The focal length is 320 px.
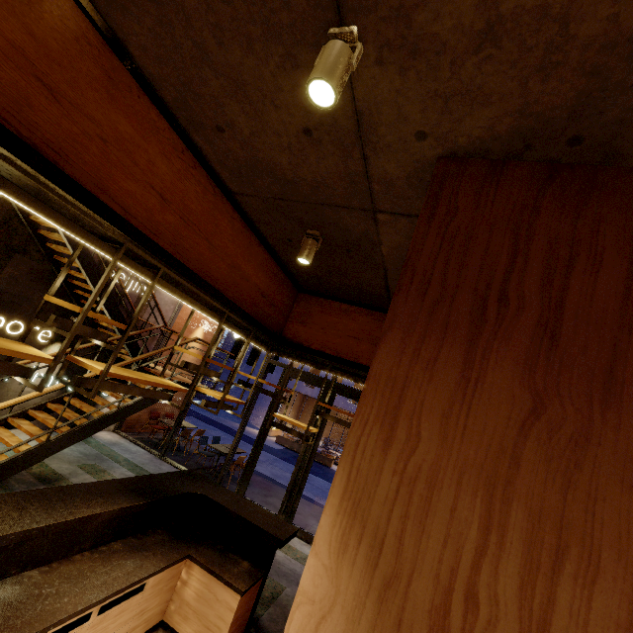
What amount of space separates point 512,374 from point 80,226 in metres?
3.19

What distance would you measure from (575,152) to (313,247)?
2.15 metres

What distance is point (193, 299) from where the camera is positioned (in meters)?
3.91

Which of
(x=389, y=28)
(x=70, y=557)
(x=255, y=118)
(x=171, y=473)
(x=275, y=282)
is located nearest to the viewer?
(x=389, y=28)

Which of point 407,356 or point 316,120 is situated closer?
point 407,356

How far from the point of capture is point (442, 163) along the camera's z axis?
6.29 ft

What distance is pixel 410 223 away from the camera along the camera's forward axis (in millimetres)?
2641

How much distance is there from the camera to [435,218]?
180 cm

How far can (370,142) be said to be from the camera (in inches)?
80.1

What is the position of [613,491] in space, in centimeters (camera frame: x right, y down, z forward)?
(112, 66, 119)

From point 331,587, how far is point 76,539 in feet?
10.3

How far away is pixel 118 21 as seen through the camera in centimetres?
187

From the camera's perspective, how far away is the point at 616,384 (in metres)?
1.30

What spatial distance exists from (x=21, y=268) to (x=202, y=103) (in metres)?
7.02

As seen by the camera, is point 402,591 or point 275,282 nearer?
point 402,591

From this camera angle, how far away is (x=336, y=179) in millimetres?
2471

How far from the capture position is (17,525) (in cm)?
260

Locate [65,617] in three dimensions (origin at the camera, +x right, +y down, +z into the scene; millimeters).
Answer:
(-1939, 2329, 2447)

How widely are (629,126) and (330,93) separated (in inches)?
53.7

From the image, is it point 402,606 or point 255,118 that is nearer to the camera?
point 402,606

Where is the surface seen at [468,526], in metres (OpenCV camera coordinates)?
(0.61, 0.85, 1.27)

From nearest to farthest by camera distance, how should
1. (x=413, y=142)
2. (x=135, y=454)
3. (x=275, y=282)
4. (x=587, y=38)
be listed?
(x=587, y=38), (x=413, y=142), (x=275, y=282), (x=135, y=454)

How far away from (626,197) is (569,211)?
0.82 ft
